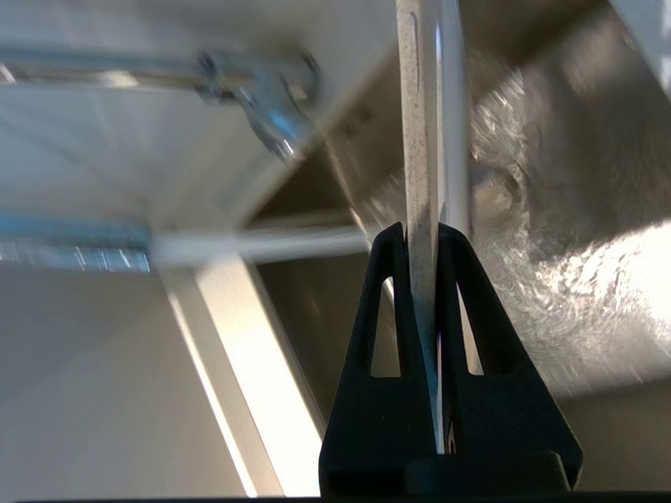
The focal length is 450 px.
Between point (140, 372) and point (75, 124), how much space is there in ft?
1.305

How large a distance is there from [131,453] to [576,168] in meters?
0.722

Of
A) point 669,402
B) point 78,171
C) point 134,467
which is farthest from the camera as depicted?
point 134,467

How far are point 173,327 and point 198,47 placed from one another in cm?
49.5

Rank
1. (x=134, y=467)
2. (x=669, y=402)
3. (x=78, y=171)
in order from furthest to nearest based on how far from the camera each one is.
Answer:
(x=134, y=467), (x=78, y=171), (x=669, y=402)

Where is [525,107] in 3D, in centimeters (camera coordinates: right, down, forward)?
(22.4, -16.9, 51.0)

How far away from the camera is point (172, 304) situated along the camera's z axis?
798 millimetres

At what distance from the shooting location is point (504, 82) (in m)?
0.494

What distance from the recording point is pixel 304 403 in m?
0.657

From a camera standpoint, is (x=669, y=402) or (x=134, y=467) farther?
(x=134, y=467)

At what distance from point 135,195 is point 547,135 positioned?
1.899 feet

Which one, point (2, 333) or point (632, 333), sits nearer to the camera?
point (632, 333)

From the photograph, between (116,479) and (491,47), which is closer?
(491,47)

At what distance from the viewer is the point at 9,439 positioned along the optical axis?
62.7 centimetres

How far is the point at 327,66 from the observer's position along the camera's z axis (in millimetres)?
470

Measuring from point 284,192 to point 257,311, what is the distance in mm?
193

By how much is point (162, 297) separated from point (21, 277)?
0.645 ft

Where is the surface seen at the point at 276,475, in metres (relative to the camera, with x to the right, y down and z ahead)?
(-0.097, 0.374, 0.757)

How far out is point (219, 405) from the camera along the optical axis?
76.2 centimetres

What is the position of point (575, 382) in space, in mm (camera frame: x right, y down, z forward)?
(287, 157, 511)

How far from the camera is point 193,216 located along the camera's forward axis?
74.9 cm

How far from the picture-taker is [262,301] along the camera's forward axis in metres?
0.686

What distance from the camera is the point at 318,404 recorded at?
66.6 centimetres
